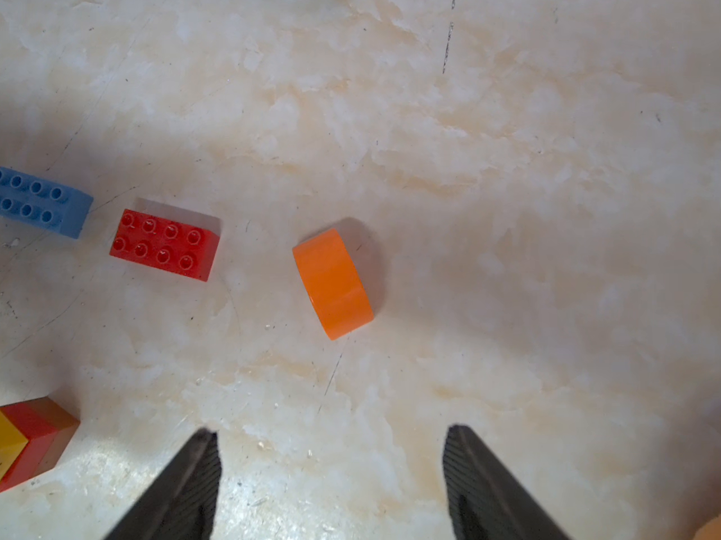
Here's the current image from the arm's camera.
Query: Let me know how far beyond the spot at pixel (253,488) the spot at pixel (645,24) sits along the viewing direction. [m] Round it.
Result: 0.06 meters behind.
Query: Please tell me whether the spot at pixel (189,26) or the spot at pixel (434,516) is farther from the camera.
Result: The spot at pixel (189,26) sits farther back.
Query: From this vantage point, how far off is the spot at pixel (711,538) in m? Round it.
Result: That's 0.23 meters.
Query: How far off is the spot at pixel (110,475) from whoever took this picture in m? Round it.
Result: 0.24 meters or so.
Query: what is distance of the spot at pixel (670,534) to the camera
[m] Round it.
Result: Roughly 0.25 meters.
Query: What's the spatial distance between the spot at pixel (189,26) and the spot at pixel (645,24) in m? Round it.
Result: Somewhere around 0.36 meters.
